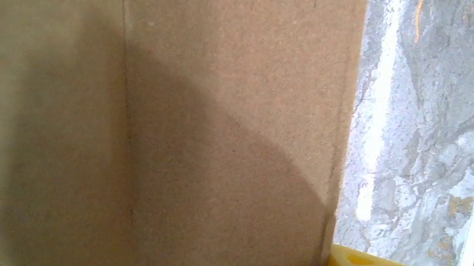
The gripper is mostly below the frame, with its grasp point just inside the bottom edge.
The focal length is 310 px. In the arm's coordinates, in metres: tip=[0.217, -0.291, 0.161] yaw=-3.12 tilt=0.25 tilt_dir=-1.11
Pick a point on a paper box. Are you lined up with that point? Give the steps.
Paper box: pixel (231, 115)
Where the gripper would land: (231, 263)
Offset right in the picture ≈ 0.002 m
Offset up in the picture ≈ 0.047 m
Picture right, in the arm's axes = (cos(yaw), sin(yaw)) = (cos(-3.12), sin(-3.12)) = (-1.000, -0.022)
Picture up, in the arm's axes = (-sin(yaw), cos(yaw)) = (0.022, -1.000)
Move = offset right × picture right + offset up × picture up = 0.002 × (-1.000, -0.022) + 0.047 × (0.022, -1.000) = (-0.001, -0.047) m
Target = tip + move = (0.217, -0.291) + (-0.001, -0.047) = (0.216, -0.338) m
Length of the move = √((-0.001)² + (-0.047)²) = 0.047 m
Lined up (within 0.02 m)? 0.047 ≥ 0.02, so no
